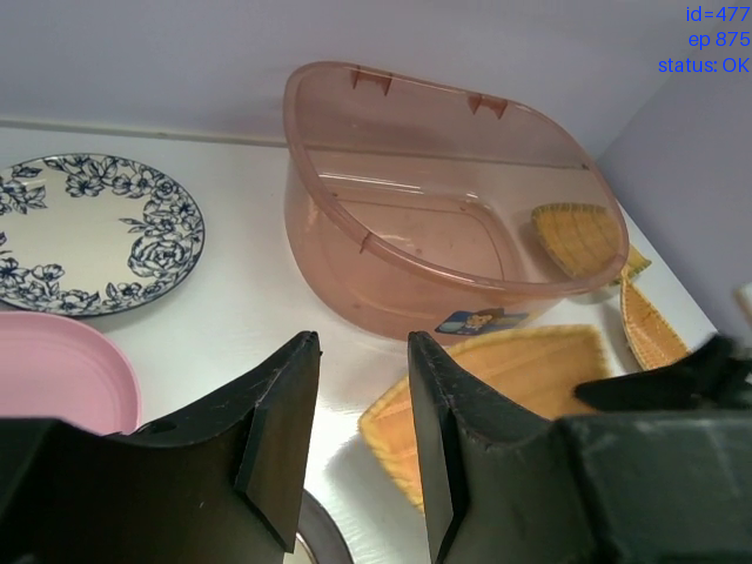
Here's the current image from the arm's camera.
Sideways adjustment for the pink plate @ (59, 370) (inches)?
10.3 left
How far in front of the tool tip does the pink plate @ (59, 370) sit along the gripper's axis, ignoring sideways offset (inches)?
4.2
